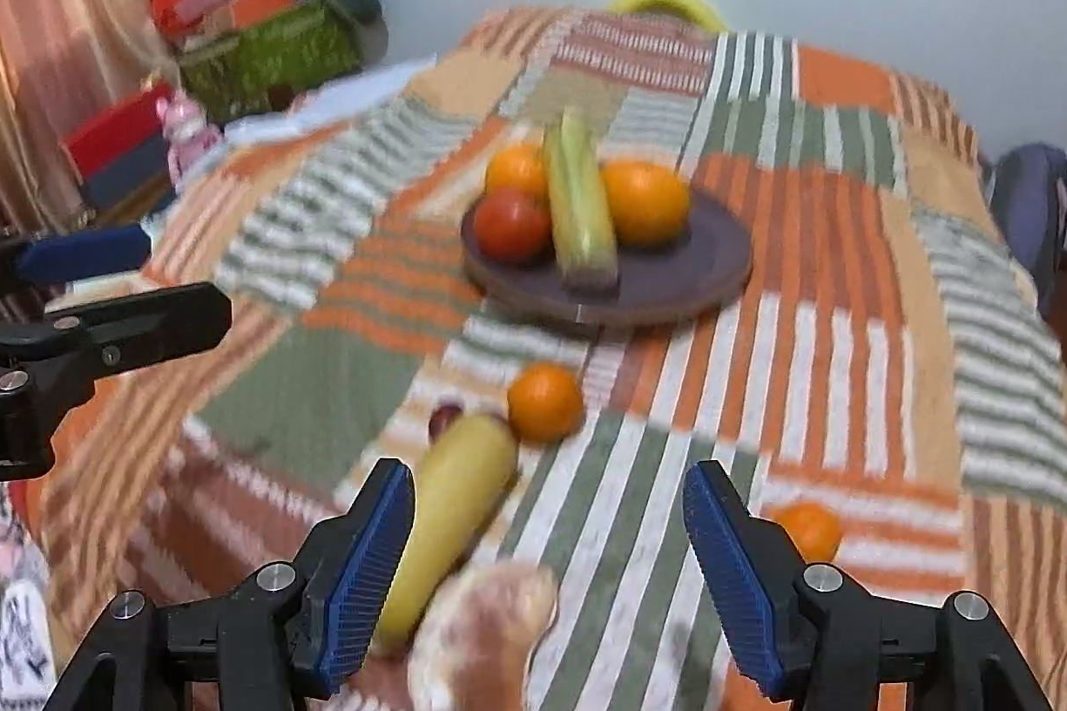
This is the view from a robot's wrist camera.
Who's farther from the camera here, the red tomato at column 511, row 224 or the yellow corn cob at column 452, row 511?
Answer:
The red tomato is deeper.
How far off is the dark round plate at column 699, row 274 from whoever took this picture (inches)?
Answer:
Estimated at 12 in.
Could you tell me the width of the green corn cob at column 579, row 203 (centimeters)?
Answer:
Roughly 3 cm.
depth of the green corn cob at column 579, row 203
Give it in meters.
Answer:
Somewhere near 0.29 m.
